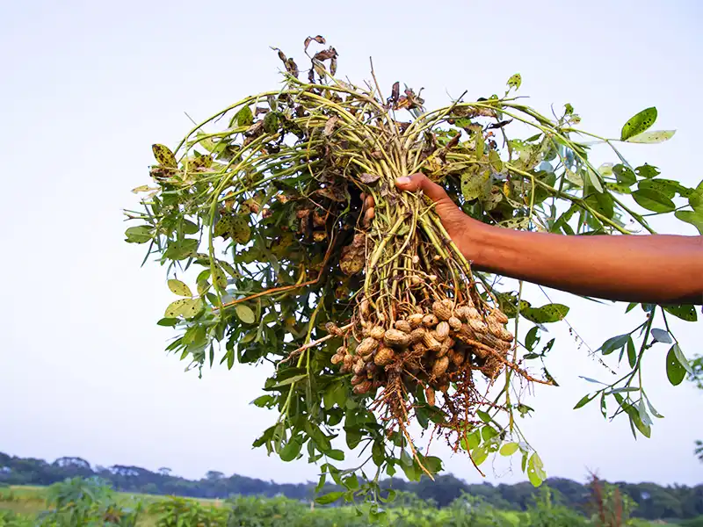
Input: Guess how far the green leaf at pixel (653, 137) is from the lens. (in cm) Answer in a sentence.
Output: Relative to the camera, the green leaf at pixel (653, 137) sits at a depth of 103.9 centimeters.
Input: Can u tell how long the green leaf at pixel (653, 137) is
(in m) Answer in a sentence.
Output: The estimate for the length of the green leaf at pixel (653, 137) is 0.052 meters.
